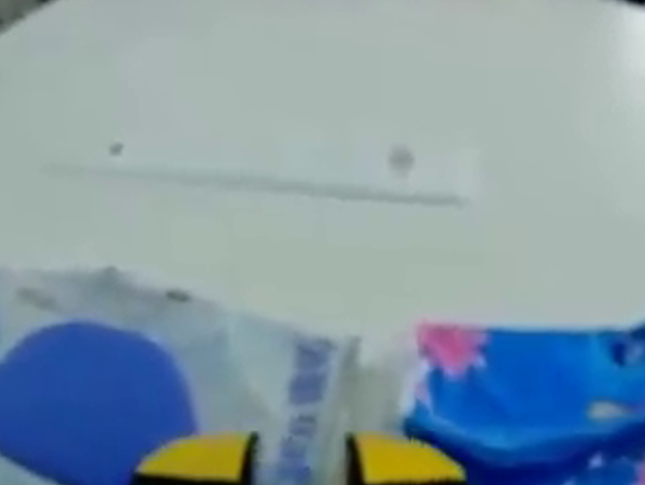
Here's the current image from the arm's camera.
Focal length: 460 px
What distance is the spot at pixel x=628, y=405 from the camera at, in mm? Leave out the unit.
149

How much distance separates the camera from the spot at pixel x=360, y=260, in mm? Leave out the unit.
225

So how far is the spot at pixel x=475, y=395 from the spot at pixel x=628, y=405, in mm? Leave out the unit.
68

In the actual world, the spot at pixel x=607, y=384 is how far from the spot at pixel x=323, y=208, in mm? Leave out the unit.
170

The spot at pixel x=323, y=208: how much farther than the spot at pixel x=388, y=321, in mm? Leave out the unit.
52

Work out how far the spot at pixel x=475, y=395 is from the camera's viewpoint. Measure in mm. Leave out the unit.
165

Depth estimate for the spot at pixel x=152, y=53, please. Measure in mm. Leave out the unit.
438

